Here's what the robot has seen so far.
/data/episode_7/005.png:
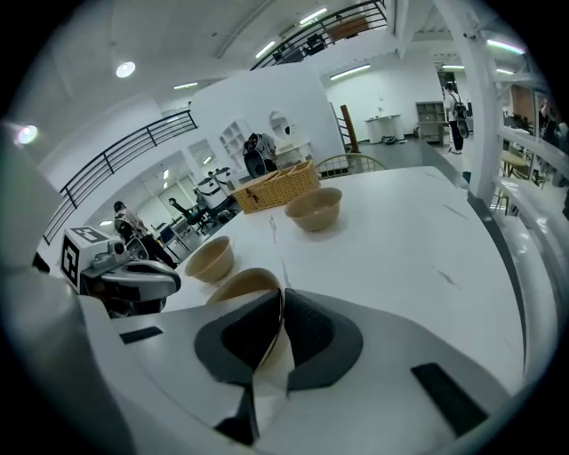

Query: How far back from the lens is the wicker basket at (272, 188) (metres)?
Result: ~0.42 metres
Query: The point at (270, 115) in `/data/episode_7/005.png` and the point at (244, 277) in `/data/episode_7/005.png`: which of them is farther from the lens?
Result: The point at (270, 115) in `/data/episode_7/005.png`
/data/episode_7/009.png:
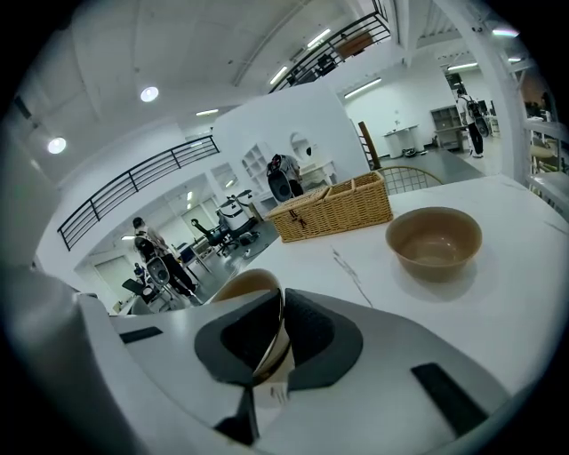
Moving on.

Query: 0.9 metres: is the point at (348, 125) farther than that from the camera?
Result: Yes
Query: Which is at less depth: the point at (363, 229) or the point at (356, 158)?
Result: The point at (363, 229)
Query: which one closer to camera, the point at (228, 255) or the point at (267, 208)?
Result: The point at (228, 255)
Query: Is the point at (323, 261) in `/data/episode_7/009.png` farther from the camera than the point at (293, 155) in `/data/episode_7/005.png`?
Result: No
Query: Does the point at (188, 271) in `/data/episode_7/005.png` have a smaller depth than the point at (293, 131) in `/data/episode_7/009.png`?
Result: Yes
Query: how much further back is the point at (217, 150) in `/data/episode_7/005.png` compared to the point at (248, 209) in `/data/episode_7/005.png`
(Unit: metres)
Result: ~3.08 metres
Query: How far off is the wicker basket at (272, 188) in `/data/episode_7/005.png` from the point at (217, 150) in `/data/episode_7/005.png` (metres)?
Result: ~4.37 metres
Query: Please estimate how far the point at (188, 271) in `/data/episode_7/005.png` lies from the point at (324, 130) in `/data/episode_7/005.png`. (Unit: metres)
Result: ~2.71 metres
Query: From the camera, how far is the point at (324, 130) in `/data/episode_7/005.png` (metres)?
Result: ~2.05 metres
